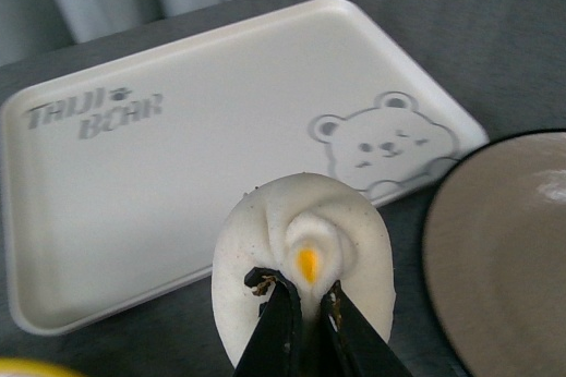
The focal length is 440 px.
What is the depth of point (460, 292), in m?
0.258
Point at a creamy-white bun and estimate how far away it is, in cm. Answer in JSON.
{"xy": [304, 227], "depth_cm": 9.5}
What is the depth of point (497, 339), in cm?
25.0
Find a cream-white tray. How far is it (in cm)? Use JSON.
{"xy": [130, 154], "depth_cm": 38.7}
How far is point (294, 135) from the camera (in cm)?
39.3
